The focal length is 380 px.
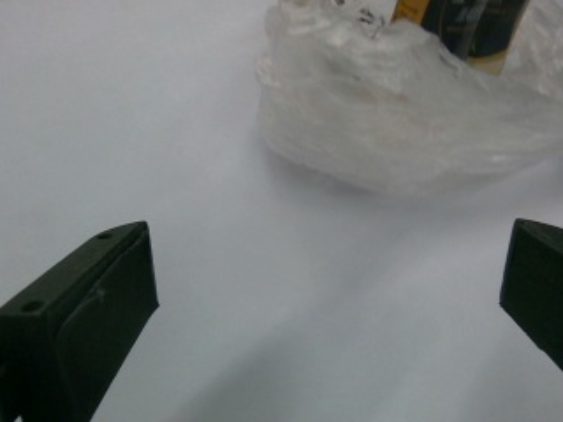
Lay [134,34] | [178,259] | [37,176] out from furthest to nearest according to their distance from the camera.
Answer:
[134,34], [37,176], [178,259]

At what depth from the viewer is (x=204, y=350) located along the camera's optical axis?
0.485 feet

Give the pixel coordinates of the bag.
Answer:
(435, 115)

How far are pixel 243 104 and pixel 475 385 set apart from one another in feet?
0.685

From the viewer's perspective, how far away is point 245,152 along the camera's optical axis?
0.228 metres

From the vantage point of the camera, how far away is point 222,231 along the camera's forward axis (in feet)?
0.615

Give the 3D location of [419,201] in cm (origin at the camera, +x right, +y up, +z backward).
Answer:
(7.7, 0.5, -21.0)

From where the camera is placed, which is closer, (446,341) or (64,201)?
(446,341)

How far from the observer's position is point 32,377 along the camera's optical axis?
61mm

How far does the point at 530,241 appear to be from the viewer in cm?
8.2

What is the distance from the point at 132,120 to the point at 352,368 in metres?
0.194

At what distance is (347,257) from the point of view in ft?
0.595

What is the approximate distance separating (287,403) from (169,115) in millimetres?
188

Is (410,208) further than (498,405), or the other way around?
(410,208)

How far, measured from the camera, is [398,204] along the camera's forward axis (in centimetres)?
20.6

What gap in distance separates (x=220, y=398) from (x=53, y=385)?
0.086 m

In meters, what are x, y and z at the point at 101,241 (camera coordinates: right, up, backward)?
(-0.039, -0.007, -0.083)

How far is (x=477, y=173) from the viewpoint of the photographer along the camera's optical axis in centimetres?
22.7
